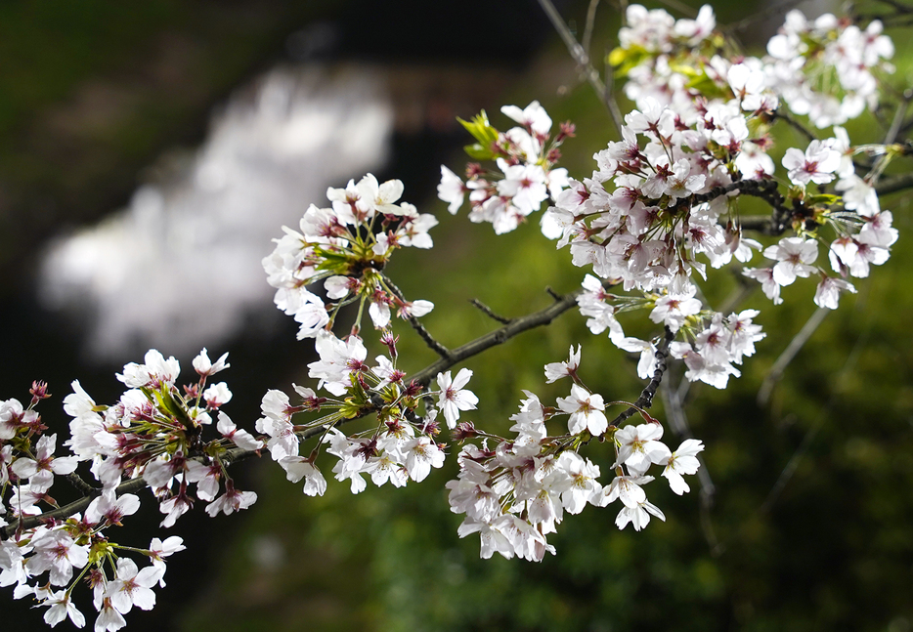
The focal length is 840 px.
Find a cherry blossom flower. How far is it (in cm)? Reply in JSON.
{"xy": [455, 396], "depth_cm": 44.8}
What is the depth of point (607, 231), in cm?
41.8
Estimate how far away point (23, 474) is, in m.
0.423
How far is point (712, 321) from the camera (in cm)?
44.6
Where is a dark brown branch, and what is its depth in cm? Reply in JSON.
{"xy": [498, 336], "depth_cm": 47.7}
